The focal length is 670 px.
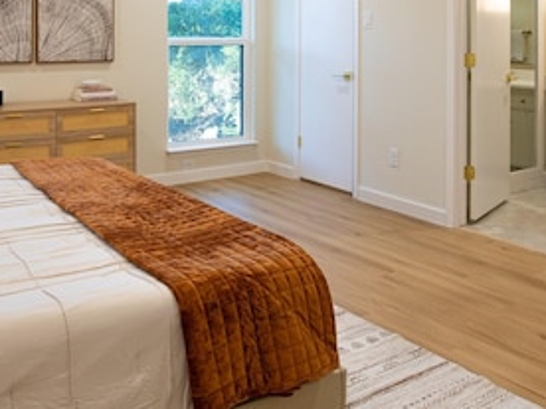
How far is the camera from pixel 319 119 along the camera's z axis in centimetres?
573

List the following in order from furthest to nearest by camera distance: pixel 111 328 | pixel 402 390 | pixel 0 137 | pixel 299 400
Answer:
pixel 0 137 > pixel 402 390 > pixel 299 400 > pixel 111 328

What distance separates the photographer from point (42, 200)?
8.85ft

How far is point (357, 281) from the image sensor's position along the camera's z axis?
12.1 feet

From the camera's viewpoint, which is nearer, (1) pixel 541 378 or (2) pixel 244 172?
(1) pixel 541 378

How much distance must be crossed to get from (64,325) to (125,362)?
0.19m

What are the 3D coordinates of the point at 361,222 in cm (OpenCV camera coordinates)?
(59, 11, 481)

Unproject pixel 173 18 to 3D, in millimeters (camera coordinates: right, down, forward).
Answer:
(-850, -1584, 5541)

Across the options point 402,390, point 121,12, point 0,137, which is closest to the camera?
point 402,390

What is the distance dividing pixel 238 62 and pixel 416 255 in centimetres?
281

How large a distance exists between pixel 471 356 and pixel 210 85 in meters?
3.72

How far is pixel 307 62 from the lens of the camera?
18.9 feet

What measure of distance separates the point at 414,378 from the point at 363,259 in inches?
54.3

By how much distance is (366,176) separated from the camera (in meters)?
5.35

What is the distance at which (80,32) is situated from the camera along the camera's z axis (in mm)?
4877

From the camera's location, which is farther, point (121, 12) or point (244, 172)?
point (244, 172)

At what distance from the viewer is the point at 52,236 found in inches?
88.7

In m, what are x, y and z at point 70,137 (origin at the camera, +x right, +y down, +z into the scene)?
(-1.43, -0.47, 4.59)

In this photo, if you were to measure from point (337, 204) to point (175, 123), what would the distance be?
157cm

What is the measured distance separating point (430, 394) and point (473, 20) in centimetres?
289

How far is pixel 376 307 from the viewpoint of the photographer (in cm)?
335

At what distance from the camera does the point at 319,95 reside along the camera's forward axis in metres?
5.68

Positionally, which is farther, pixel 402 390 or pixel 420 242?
pixel 420 242
